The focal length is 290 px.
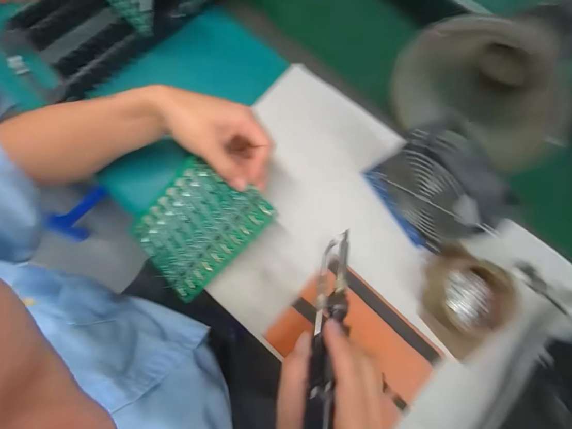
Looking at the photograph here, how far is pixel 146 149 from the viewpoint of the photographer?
0.387m

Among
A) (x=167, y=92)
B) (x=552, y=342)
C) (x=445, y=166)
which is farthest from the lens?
(x=552, y=342)

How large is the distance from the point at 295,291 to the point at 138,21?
0.410m

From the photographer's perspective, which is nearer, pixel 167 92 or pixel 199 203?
pixel 167 92

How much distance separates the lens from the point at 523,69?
1.092ft

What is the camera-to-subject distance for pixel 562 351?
32.2cm

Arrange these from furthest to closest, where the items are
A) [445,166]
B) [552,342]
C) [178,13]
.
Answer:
[178,13] → [552,342] → [445,166]

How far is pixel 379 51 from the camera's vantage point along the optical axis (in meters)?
0.530

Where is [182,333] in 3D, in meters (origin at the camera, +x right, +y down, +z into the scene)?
(-0.148, 0.170, 0.412)

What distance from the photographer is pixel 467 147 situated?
0.270 m

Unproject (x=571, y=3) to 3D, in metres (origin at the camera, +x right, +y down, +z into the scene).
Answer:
(0.319, -0.236, 0.323)

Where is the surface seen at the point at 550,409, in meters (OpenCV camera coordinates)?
(0.263, 0.194, 0.288)

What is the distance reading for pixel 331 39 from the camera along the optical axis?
1.738 ft

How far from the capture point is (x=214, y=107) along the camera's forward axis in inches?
11.62

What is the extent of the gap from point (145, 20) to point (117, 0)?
0.060m

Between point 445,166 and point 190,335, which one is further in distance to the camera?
point 190,335

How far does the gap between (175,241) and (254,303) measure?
0.403 feet

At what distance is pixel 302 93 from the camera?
41.3cm

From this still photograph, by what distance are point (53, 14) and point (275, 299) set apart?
49.5cm

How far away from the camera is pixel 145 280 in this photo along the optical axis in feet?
1.808

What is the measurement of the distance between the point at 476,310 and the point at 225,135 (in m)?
0.354

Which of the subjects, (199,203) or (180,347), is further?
(180,347)

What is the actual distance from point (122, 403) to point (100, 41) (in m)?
0.448
